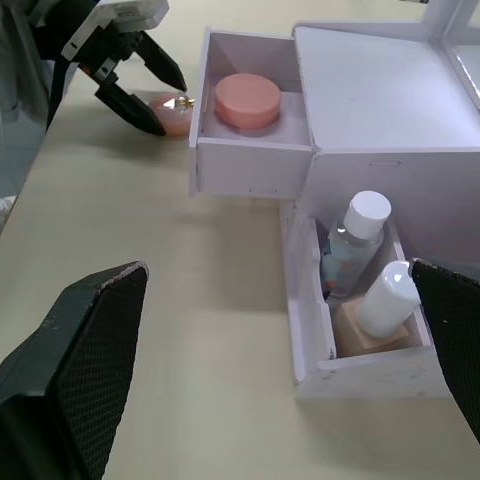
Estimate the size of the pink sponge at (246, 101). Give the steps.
True size ~ 5.6 cm
Endpoints: (216, 101), (280, 101)
Apparent size = 280 - 216 = 64 px
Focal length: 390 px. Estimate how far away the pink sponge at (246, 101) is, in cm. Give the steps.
Depth = focal length * true size / apparent size = 390 * 5.6 / 64 = 34.1 cm
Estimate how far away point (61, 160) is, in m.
0.39
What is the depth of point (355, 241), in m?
0.25
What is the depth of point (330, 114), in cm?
28.1
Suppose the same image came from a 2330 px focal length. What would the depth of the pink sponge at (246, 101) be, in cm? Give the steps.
Depth = focal length * true size / apparent size = 2330 * 5.6 / 64 = 203.9 cm
